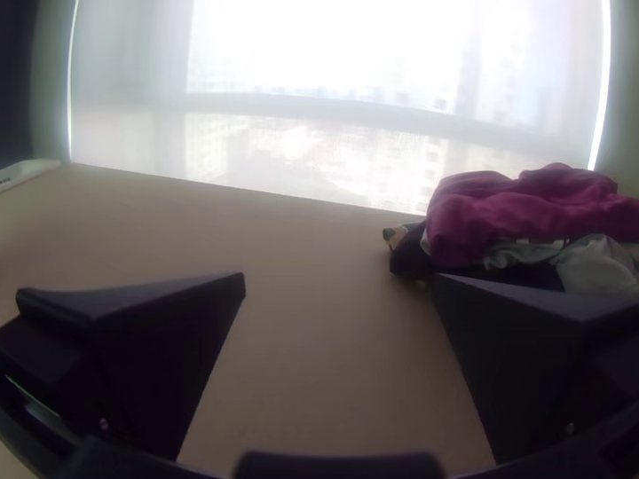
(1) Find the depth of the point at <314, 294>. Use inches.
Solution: 12.8
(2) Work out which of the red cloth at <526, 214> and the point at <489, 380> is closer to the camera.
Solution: point at <489, 380>
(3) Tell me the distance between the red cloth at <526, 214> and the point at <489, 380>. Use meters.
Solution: 0.223
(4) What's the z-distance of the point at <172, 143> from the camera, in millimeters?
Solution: 838
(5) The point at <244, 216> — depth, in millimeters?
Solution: 484
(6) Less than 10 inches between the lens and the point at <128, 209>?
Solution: nope
